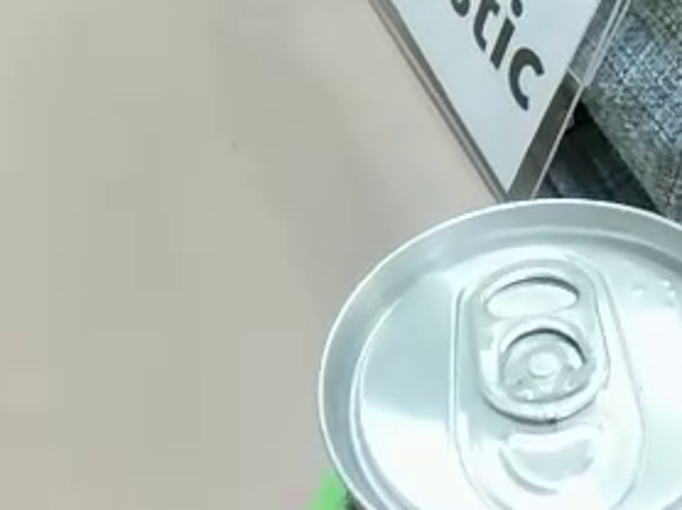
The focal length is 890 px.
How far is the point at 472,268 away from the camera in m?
0.106

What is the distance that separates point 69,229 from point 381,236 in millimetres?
94

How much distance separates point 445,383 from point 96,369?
159mm

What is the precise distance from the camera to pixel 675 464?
0.087 m

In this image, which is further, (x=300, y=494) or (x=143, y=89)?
(x=143, y=89)

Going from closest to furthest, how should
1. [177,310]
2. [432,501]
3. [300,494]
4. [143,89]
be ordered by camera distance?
[432,501] → [300,494] → [177,310] → [143,89]

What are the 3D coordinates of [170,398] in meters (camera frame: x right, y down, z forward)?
(-0.045, 0.038, 0.229)

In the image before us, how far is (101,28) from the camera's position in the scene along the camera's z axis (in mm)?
307

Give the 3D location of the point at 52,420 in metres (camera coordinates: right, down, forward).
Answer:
(-0.078, 0.044, 0.230)

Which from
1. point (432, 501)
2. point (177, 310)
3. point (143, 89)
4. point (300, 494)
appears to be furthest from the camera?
point (143, 89)

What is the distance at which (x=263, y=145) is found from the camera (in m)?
0.270

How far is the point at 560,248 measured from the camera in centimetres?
10.6

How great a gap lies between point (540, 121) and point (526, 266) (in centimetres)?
12.6

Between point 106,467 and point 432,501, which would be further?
point 106,467

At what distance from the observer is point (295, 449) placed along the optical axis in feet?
0.718

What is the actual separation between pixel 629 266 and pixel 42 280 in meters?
0.195

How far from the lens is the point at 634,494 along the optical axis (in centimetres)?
8.6

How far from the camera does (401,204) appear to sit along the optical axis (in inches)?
9.97

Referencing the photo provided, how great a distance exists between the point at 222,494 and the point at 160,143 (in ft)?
0.377

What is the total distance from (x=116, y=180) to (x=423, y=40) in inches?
4.13

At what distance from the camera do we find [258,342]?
235mm

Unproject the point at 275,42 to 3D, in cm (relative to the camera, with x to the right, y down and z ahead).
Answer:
(-2.3, -7.1, 29.2)

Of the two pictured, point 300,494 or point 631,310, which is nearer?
point 631,310
